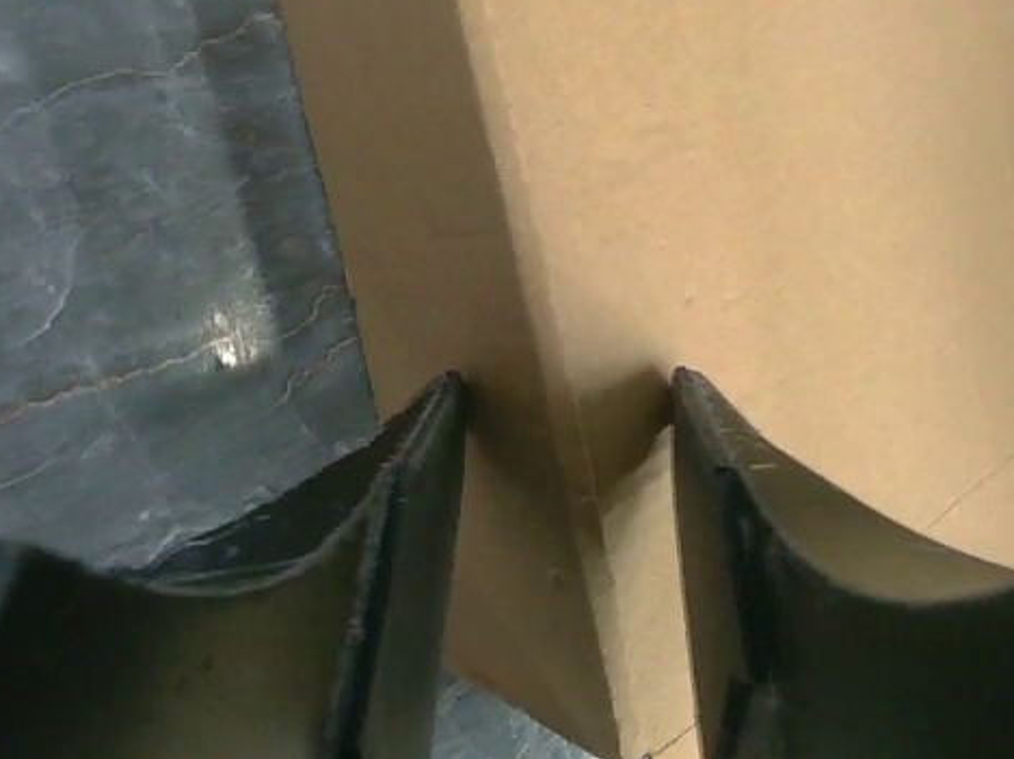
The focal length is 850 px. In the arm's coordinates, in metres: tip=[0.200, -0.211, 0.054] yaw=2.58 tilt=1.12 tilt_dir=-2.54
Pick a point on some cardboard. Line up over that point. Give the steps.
Cardboard: at (705, 68)
Going straight down, the gripper lands at: (567, 393)
Error right in the picture ≈ 0.019 m
Error up in the picture ≈ 0.058 m
Picture right, in the arm's axes = (cos(yaw), sin(yaw)) = (cos(2.58), sin(2.58)) = (-0.846, 0.533)
Picture up, in the arm's axes = (-sin(yaw), cos(yaw)) = (-0.533, -0.846)
Move = error right · picture right + error up · picture up = 0.019 · (-0.846, 0.533) + 0.058 · (-0.533, -0.846) = (-0.047, -0.039) m
Target = tip + move = (0.200, -0.211) + (-0.047, -0.039) = (0.153, -0.250) m
Distance to move = √((-0.047)² + (-0.039)²) = 0.061 m
Lined up before moving (within 0.02 m)? 0.061 ≥ 0.02, so no
